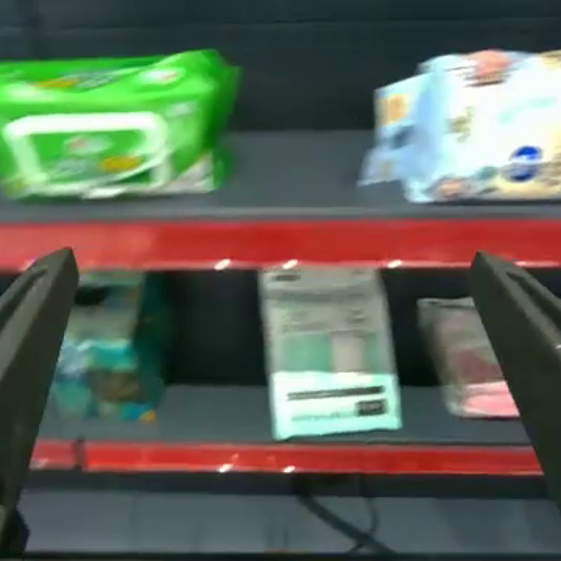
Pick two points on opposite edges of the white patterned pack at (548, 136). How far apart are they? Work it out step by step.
Actual size ≈ 11.2 cm
Opposite edges: (547, 51), (550, 199)
Size in pixels = √((550 - 547)² + (199 - 51)²) = 148 px
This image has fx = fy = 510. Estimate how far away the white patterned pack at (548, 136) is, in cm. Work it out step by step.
Depth = focal length · actual size / size in pixels = 510 · 11.2 / 148 = 38.6 cm
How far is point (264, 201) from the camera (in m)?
0.432
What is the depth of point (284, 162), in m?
0.477
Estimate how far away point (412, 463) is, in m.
0.712
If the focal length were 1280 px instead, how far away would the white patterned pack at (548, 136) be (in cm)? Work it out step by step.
Depth = focal length · actual size / size in pixels = 1280 · 11.2 / 148 = 96.9 cm
